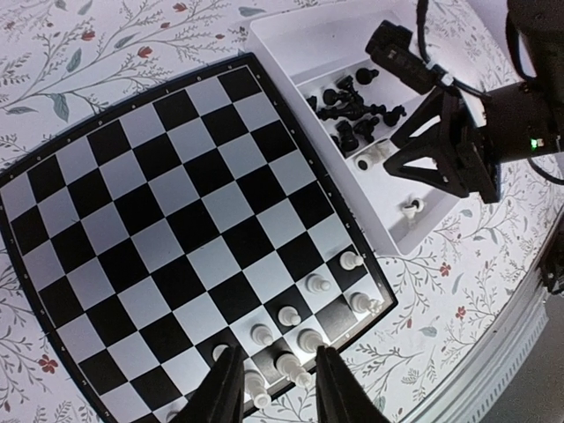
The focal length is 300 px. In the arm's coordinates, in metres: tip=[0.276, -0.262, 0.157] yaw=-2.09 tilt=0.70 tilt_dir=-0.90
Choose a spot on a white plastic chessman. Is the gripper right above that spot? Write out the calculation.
White plastic chessman: at (288, 365)
Going straight down, the gripper lands at: (229, 307)
Offset right in the picture ≈ 0.044 m
Offset up in the picture ≈ -0.047 m
Picture right, in the arm's axes = (cos(yaw), sin(yaw)) = (cos(-2.09), sin(-2.09)) = (-0.496, -0.868)
Picture up, in the arm's axes = (-sin(yaw), cos(yaw)) = (0.868, -0.496)
Move = offset right × picture right + offset up × picture up = 0.044 × (-0.496, -0.868) + (-0.047) × (0.868, -0.496) = (-0.063, -0.015) m
Goal = tip + move = (0.276, -0.262) + (-0.063, -0.015) = (0.213, -0.277) m
Length of the move = √((-0.063)² + (-0.015)²) = 0.065 m
Lined up (within 0.02 m)? 0.065 ≥ 0.02, so no
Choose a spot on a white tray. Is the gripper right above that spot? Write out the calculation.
White tray: at (310, 48)
Going straight down, the gripper lands at: (229, 307)
Offset right in the picture ≈ 0.081 m
Offset up in the picture ≈ 0.266 m
Picture right, in the arm's axes = (cos(yaw), sin(yaw)) = (cos(-2.09), sin(-2.09)) = (-0.496, -0.868)
Picture up, in the arm's axes = (-sin(yaw), cos(yaw)) = (0.868, -0.496)
Move = offset right × picture right + offset up × picture up = 0.081 × (-0.496, -0.868) + 0.266 × (0.868, -0.496) = (0.191, -0.202) m
Goal = tip + move = (0.276, -0.262) + (0.191, -0.202) = (0.467, -0.464) m
Length of the move = √(0.191² + (-0.202)²) = 0.278 m
Lined up (within 0.02 m)? 0.278 ≥ 0.02, so no
